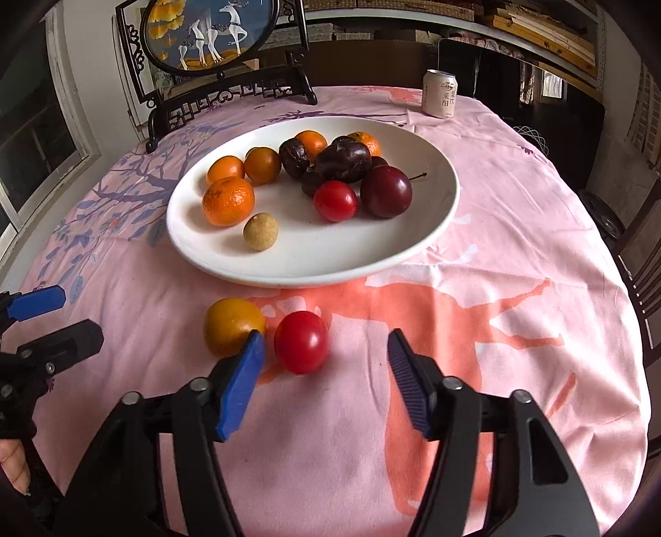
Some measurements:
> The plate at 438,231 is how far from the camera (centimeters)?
13.9
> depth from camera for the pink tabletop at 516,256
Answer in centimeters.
16.1
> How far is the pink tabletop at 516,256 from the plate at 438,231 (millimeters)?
88
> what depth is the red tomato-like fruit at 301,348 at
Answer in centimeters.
11.6
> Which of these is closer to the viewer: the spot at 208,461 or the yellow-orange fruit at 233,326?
spot at 208,461
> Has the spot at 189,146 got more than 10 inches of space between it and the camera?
Yes.
